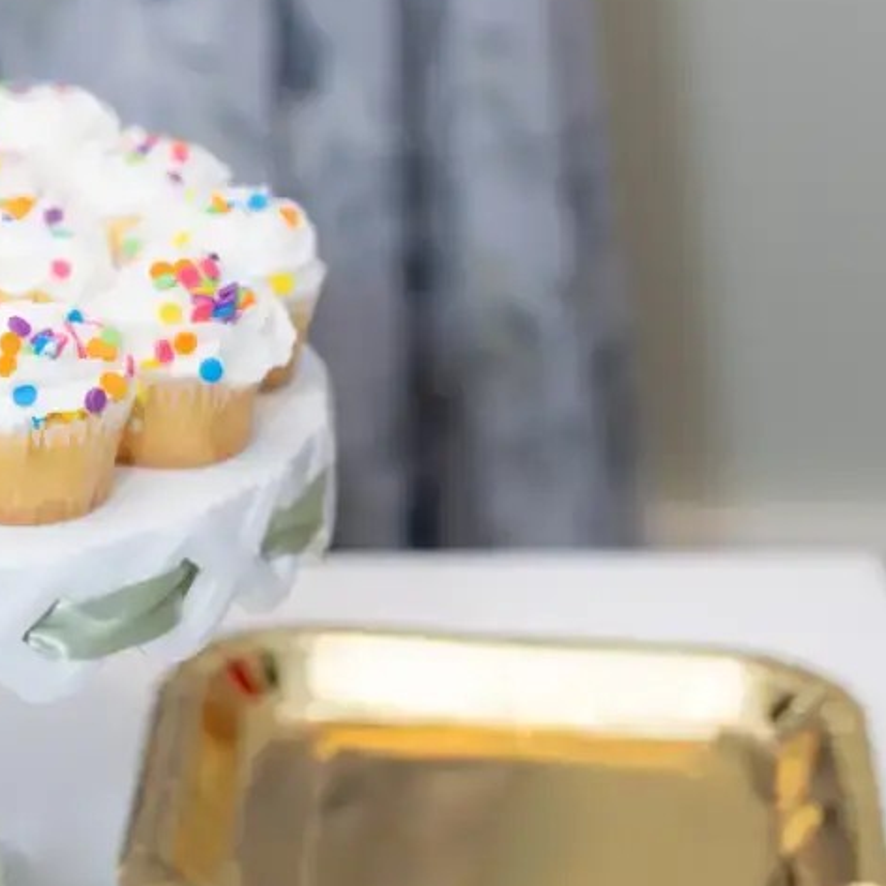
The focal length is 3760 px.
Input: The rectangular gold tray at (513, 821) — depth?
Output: Roughly 988 mm.
